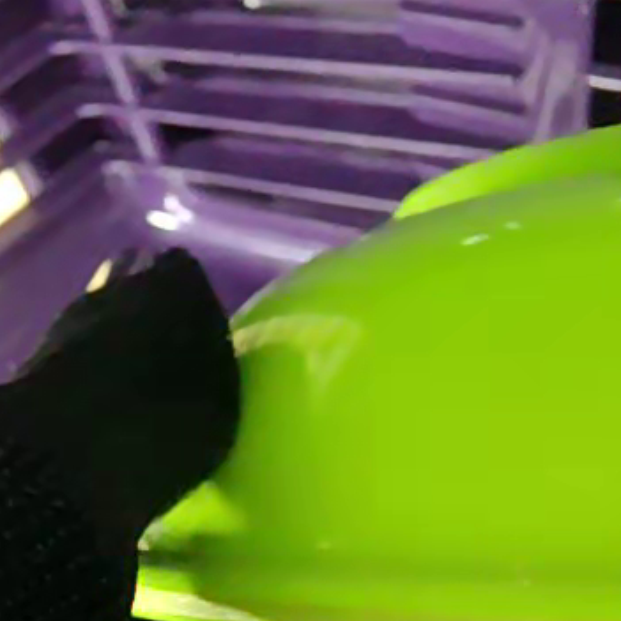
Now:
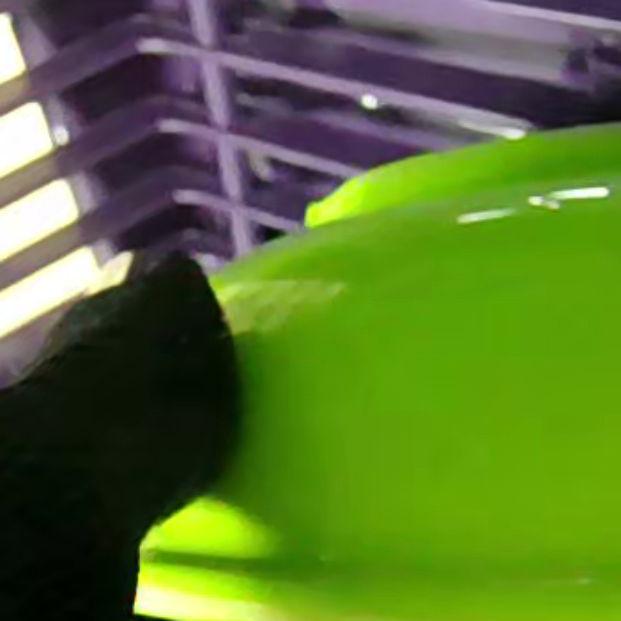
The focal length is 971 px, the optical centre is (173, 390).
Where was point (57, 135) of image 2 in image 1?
out of view
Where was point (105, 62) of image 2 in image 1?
out of view
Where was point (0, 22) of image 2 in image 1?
out of view
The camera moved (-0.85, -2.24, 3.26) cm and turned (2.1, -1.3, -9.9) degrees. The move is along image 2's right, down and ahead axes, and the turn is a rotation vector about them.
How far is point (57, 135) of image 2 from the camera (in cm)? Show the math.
Same point in image 1: out of view, so can't triangulate
Depth ≈ 22.9 cm
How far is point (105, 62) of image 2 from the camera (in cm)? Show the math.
Same point in image 1: out of view, so can't triangulate
Depth ≈ 21.7 cm
